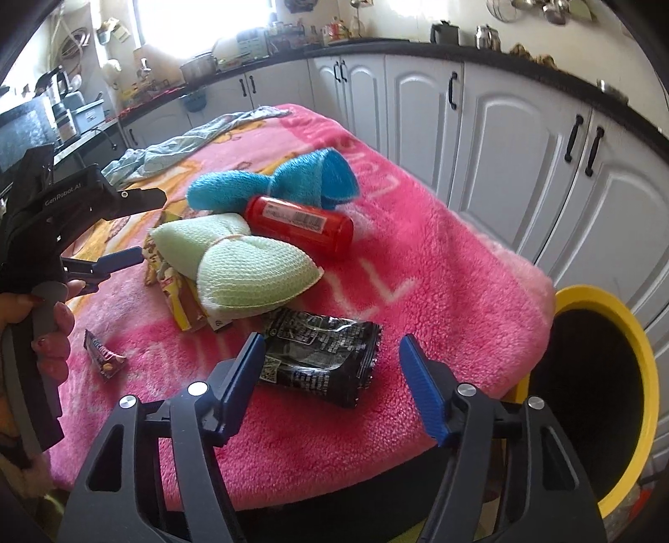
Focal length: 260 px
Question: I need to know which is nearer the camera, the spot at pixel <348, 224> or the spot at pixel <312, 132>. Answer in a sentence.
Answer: That would be the spot at pixel <348, 224>.

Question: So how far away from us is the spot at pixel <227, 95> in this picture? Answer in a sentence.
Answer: It's roughly 1.203 meters from the lens.

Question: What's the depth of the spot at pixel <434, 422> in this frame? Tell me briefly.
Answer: Somewhere near 0.069 meters.

